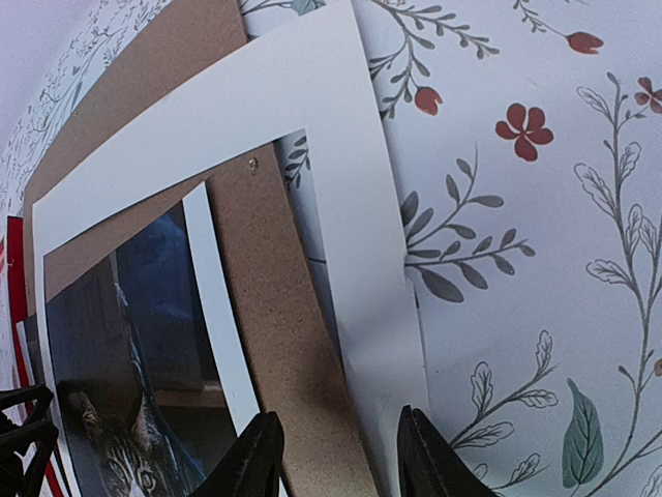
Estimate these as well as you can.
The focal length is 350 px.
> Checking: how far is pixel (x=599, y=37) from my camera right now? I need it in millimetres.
75 millimetres.
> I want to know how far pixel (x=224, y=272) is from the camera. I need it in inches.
4.9 inches.
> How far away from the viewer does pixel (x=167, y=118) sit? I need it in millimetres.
152 millimetres.
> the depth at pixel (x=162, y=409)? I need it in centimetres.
13.9 centimetres.
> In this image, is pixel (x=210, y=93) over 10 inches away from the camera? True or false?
False.
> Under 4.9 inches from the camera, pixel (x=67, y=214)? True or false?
False.
